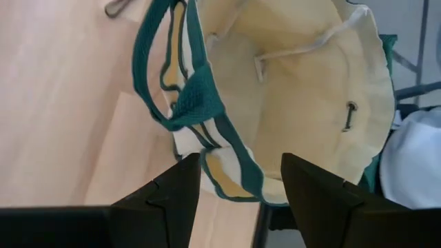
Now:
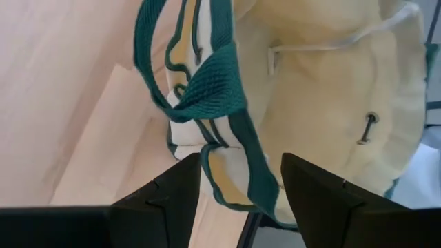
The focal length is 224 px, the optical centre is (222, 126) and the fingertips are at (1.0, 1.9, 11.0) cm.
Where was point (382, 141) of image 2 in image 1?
[362, 126]
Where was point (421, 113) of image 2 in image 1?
[390, 95]
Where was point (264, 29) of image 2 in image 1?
[248, 42]
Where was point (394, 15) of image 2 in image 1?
[350, 16]
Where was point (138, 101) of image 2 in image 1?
[143, 122]
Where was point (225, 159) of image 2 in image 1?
[220, 159]
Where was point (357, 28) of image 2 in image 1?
[323, 31]
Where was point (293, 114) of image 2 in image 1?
[285, 114]
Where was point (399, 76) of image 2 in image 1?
[366, 67]
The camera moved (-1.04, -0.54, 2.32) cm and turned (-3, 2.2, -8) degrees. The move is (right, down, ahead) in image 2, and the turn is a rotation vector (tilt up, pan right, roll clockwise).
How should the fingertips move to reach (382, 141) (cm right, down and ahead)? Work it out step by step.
In image 1: (362, 126)
Lens distortion: small
Without the rotation = (362, 126) rotated by (3, -2.2, 8) degrees = (350, 133)
Shift in x = 350 - 382 = -32 px
Pixels from centre = 350 - 222 = 128 px
Depth = (focal length × move right - pixels from centre × move ahead) / shift = (224 × (-1.04) - 128 × 2.32) / (-32) = (-232.96 - 296.96) / (-32) = -529.92 / (-32) = 16.6 cm
Right of the camera ≈ 12.0 cm
Down from the camera ≈ 1.2 cm
Offset = (right, down, depth) - fingertips = (12.0, 1.2, 16.6) - (1.0, 1.9, 11.0) = (11.0, -0.7, 5.6) cm
Is that point where the fingertips would close? no
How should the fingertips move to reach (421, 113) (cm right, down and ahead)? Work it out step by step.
In image 1: (390, 95)
Lens distortion: small
Without the rotation = (390, 95) rotated by (3, -2.2, 8) degrees = (381, 107)
Shift in x = 381 - 421 = -40 px
Pixels from centre = 381 - 222 = 159 px
Depth = (focal length × move right - pixels from centre × move ahead) / shift = (224 × (-1.04) - 159 × 2.32) / (-40) = (-232.96 - 368.88) / (-40) = -601.84 / (-40) = 15.0 cm
Right of the camera ≈ 13.5 cm
Down from the camera ≈ -0.9 cm
Offset = (right, down, depth) - fingertips = (13.5, -0.9, 15.0) - (1.0, 1.9, 11.0) = (12.5, -2.8, 4.0) cm
Is that point where the fingertips would close? no
